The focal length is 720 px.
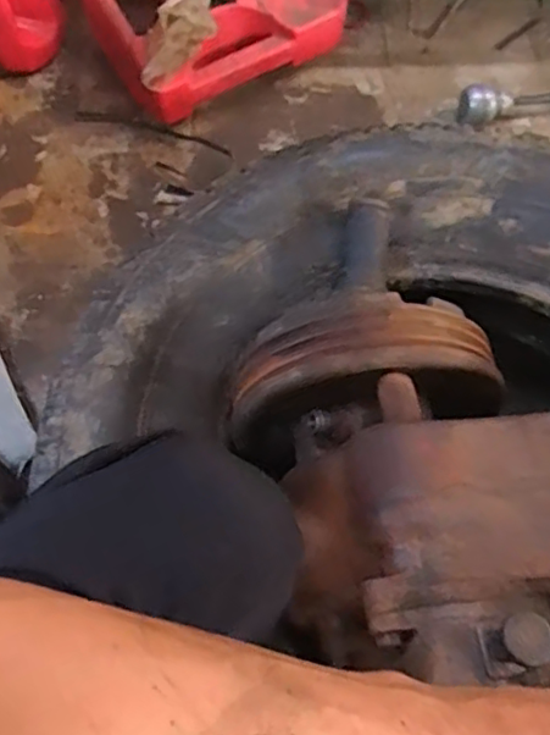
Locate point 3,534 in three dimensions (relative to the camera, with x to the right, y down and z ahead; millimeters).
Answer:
(-156, 94, 422)

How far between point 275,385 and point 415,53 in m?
0.61

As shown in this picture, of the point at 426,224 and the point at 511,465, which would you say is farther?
the point at 426,224

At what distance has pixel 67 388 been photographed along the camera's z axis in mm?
573

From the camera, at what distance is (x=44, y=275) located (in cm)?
79.7

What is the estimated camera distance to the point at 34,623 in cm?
31.6

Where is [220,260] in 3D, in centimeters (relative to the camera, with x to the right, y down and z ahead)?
(-4.9, -9.6, 63.6)

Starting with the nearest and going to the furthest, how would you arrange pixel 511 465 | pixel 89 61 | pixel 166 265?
pixel 511 465 < pixel 166 265 < pixel 89 61

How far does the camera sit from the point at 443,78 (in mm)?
918

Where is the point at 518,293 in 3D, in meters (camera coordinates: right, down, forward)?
(0.218, -0.067, 0.646)

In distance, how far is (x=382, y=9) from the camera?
0.93 meters

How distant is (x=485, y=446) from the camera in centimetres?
48.3

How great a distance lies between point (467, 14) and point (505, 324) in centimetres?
47.2

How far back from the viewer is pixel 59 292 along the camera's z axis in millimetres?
792

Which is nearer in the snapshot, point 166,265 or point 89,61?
point 166,265

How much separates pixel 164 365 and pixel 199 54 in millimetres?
416

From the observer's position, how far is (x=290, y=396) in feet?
1.78

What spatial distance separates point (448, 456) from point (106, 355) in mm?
275

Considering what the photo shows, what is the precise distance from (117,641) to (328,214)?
44.2cm

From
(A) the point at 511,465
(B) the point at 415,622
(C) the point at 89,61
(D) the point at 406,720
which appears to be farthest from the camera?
(C) the point at 89,61

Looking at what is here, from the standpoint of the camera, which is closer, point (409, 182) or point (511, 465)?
point (511, 465)

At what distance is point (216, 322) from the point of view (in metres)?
0.63

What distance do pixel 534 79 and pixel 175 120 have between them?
459 mm
